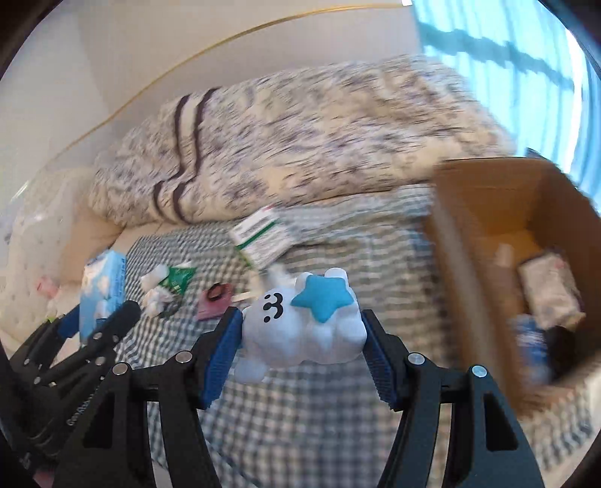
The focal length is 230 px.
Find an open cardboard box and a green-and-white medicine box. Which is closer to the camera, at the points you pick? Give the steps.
Open cardboard box: at (488, 210), depth ~ 26.0 cm
Green-and-white medicine box: at (263, 240), depth ~ 36.1 cm
Depths: 26.0 < 36.1
Answer: open cardboard box
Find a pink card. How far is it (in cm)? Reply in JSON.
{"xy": [214, 306], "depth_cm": 38.0}
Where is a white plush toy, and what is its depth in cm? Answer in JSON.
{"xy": [300, 330], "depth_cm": 9.9}
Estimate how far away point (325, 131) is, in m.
0.54
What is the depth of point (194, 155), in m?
0.73
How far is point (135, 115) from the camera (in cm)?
109.4
